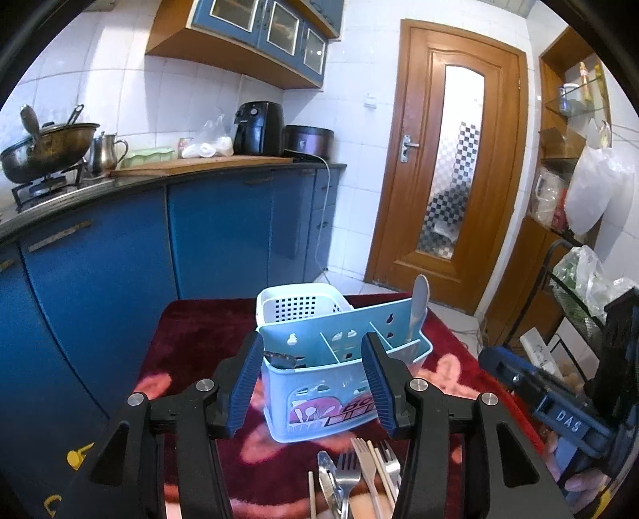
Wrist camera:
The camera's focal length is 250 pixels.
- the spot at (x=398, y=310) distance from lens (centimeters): 28.1
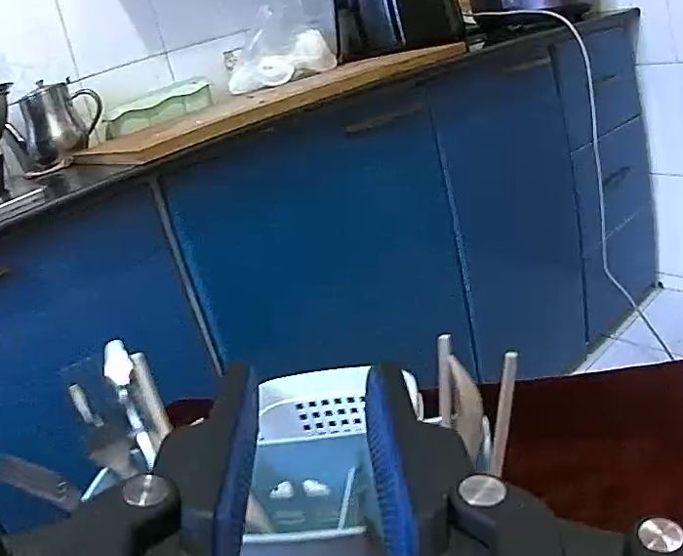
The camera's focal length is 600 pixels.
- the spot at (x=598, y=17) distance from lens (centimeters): 120.4
